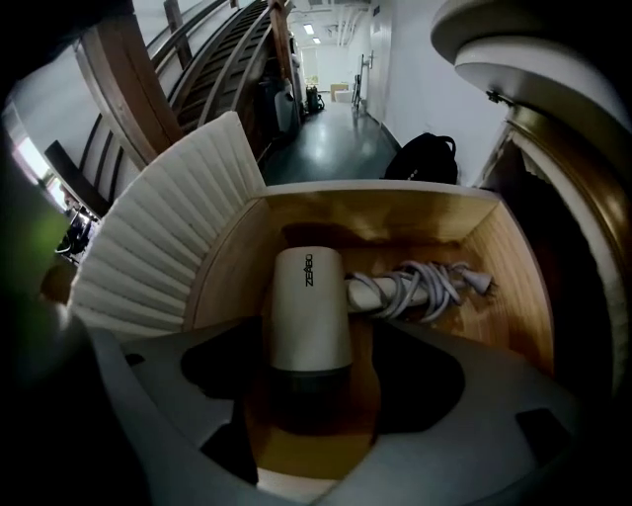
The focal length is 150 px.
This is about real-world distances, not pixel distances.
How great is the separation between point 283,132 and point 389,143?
4.161ft

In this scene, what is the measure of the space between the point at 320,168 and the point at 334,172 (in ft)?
0.464

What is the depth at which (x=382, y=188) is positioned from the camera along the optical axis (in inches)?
4.69

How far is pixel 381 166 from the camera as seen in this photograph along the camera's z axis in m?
1.248

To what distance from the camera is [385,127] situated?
5.316ft

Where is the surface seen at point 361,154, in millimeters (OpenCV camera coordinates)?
(478, -1013, 1386)

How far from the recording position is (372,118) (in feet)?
7.004

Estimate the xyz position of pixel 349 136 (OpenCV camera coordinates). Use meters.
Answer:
(0.423, -1.481, 1.651)

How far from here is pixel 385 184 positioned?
0.122 meters

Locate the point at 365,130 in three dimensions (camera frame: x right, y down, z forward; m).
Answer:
(0.714, -1.735, 1.771)

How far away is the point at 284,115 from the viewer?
1.272 meters

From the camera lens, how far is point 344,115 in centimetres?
224.4

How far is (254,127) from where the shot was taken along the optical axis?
40.28 inches

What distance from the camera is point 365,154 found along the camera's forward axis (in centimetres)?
138.4
